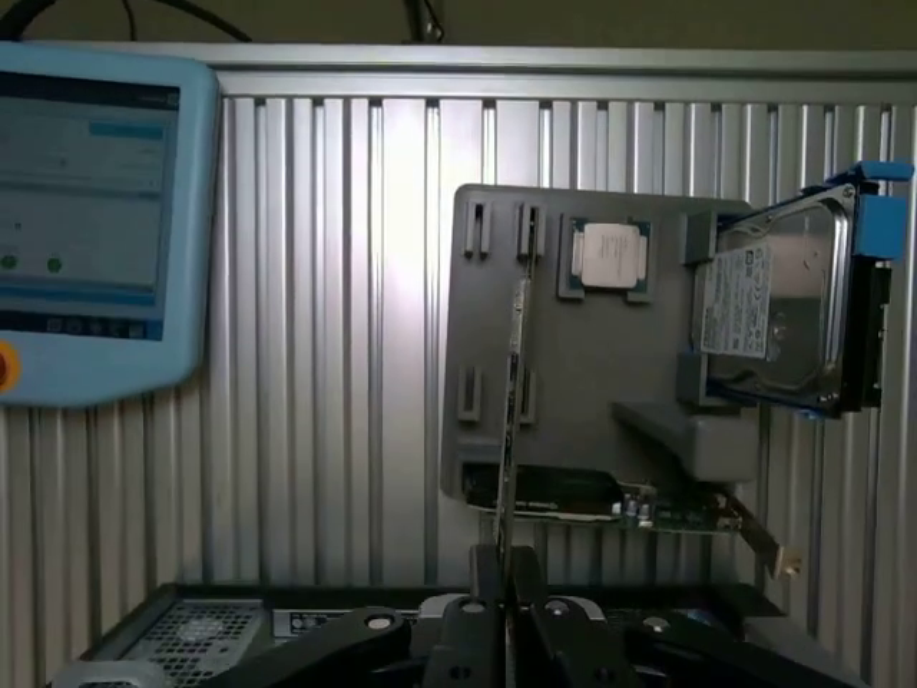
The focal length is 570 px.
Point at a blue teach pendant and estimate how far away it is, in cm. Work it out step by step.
Location: (86, 217)
Opposite edges: (109, 52), (109, 400)
Apparent size = 400 − 52 = 348 px
Physical size ≈ 22.3 cm
Depth = focal length × physical size / apparent size = 570 × 22.3 / 348 = 36.5 cm
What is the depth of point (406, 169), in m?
0.393
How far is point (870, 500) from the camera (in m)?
0.410
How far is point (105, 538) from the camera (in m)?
0.397
